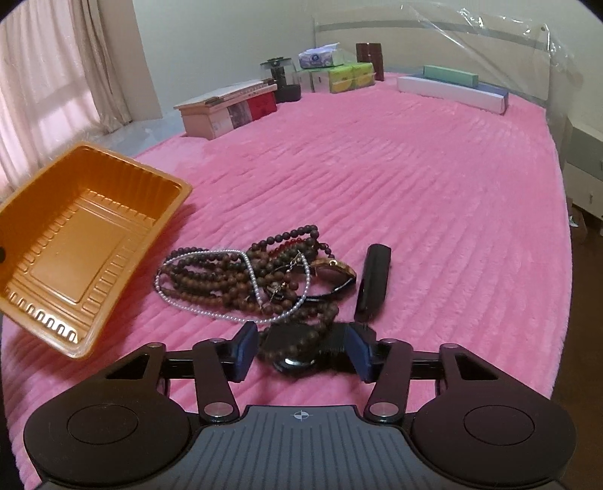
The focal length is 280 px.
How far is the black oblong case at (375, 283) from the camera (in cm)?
22.6
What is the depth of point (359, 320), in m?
0.207
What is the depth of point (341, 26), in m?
1.430
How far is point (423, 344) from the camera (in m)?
0.184
